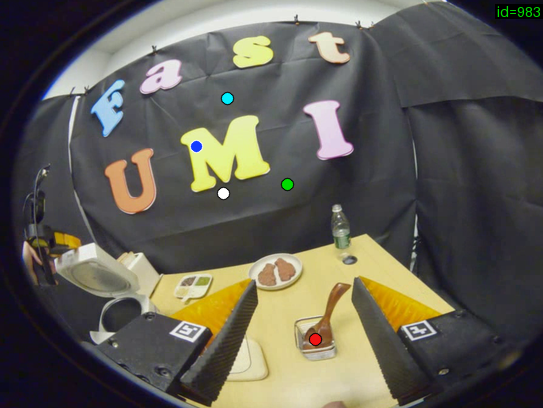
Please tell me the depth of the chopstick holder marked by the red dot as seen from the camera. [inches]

Approx. 10.9 inches

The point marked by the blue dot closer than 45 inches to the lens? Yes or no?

Yes

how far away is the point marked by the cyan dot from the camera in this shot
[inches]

Approx. 29.6 inches

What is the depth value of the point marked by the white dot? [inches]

Approx. 32.0 inches

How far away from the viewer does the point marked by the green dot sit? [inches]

Approx. 31.8 inches

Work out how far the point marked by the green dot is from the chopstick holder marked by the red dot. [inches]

Approx. 25.7 inches

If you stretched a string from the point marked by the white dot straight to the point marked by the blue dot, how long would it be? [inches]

Approx. 10.5 inches

